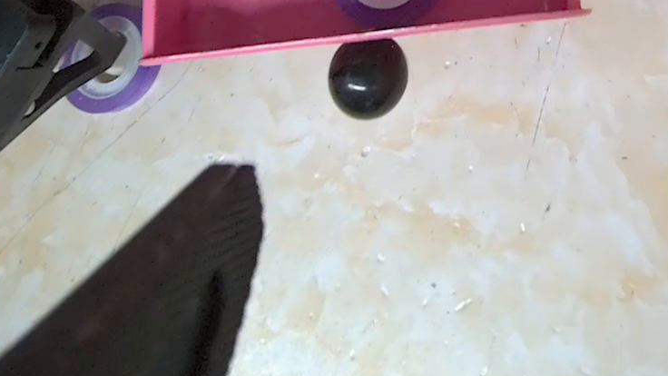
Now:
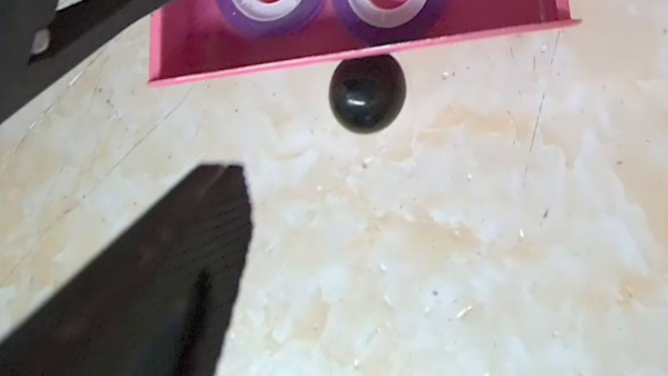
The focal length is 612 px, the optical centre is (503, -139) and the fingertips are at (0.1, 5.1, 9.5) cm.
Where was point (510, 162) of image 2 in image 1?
[512, 154]
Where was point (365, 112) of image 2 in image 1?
[365, 98]
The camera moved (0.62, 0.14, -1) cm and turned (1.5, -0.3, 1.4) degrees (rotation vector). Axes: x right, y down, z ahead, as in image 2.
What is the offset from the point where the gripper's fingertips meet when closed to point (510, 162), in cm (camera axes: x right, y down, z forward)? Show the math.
Match in image 1: (512, 154)
Lens distortion: small
Without the rotation = (512, 154) rotated by (-1.5, 0.3, -1.4) degrees = (523, 174)
Shift in x = 523 − 510 = 13 px
Pixels from centre = 523 − 503 = 20 px
Depth = (focal length × move right − pixels from centre × move ahead) / shift = (612 × 0.62 − 20 × (-1)) / 13 = (379.44 − (-20)) / 13 = 399.44 / 13 = 30.7 cm
Right of the camera ≈ 0.4 cm
Down from the camera ≈ 14.1 cm
Offset = (right, down, depth) − fingertips = (0.4, 14.1, 30.7) − (0.1, 5.1, 9.5) = (0.3, 9.0, 21.2) cm
Would closing now pinch that exact spot? no
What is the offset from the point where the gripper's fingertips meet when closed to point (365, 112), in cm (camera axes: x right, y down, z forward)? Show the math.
Match in image 1: (365, 98)
Lens distortion: small
Without the rotation = (365, 98) rotated by (-1.5, 0.3, -1.4) degrees = (373, 120)
Shift in x = 373 − 365 = 8 px, too small to triangulate
Depth ≈ 23.8 cm
Right of the camera ≈ -5.4 cm
Down from the camera ≈ 9.1 cm
Offset = (right, down, depth) − fingertips = (-5.4, 9.1, 23.8) − (0.1, 5.1, 9.5) = (-5.5, 4.0, 14.3) cm
Would closing now pinch that exact spot? no
